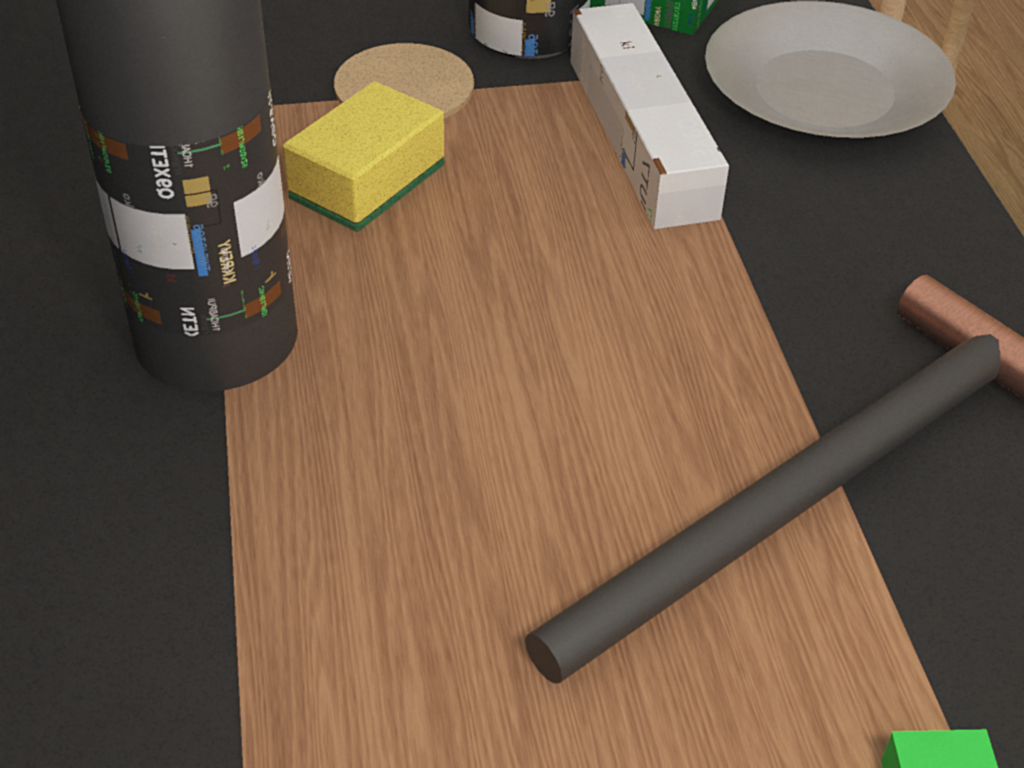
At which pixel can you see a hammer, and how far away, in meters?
(791,481), 0.685 meters

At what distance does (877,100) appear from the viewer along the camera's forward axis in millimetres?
954

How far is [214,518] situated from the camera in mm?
695

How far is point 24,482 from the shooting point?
0.71 meters

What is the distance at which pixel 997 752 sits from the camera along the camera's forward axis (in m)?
0.61

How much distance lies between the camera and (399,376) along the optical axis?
766 mm

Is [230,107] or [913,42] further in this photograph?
[913,42]

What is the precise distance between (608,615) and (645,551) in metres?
0.06

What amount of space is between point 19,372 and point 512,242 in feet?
0.93

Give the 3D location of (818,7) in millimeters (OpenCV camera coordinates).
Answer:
(213, -262, 1006)

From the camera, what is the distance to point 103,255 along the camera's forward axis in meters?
0.83

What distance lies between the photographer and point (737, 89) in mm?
942

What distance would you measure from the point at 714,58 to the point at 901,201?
0.16m

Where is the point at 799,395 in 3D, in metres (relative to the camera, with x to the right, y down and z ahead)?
(0.151, 0.006, 0.762)

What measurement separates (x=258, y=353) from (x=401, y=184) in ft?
0.55

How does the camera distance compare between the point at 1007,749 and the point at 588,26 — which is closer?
the point at 1007,749

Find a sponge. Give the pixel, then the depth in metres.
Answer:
[364, 155], 0.836 metres

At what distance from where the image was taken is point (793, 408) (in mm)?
755

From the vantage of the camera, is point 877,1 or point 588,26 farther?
point 877,1
